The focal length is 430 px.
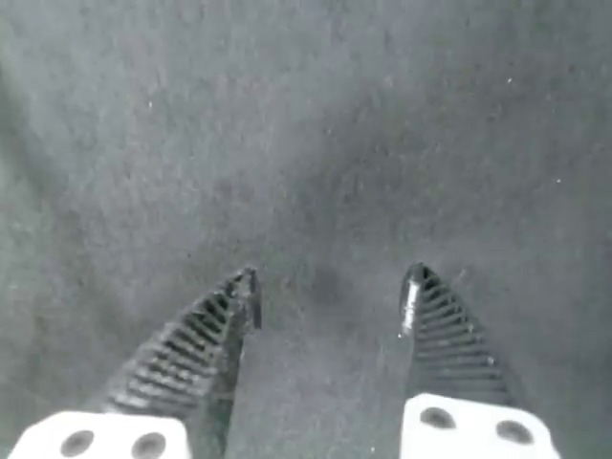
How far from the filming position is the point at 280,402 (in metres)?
0.155

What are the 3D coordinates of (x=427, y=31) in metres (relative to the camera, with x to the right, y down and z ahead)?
(0.037, -0.056, 0.127)

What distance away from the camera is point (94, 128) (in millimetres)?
142

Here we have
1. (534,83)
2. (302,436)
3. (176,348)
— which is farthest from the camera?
(302,436)

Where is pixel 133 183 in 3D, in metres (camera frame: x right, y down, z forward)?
(-0.055, -0.014, 0.144)

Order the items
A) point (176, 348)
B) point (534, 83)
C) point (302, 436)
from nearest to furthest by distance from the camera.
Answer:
point (176, 348), point (534, 83), point (302, 436)

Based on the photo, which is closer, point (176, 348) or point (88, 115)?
point (176, 348)

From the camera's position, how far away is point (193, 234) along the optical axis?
146mm

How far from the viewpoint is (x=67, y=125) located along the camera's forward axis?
0.143 m

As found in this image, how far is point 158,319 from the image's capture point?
0.502ft

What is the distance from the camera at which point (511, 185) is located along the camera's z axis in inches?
5.27

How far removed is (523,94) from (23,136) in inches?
6.24

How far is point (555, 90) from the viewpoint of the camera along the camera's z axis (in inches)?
5.00

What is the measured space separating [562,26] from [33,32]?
160 mm

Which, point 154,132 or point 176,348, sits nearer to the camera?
point 176,348

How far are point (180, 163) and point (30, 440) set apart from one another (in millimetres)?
90

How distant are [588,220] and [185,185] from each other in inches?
5.00

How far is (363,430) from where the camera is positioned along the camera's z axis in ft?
0.508

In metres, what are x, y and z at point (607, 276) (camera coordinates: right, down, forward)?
(0.097, 0.016, 0.137)

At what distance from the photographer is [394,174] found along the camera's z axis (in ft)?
0.446

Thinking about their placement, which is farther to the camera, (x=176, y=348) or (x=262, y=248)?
(x=262, y=248)

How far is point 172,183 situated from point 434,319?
91 millimetres
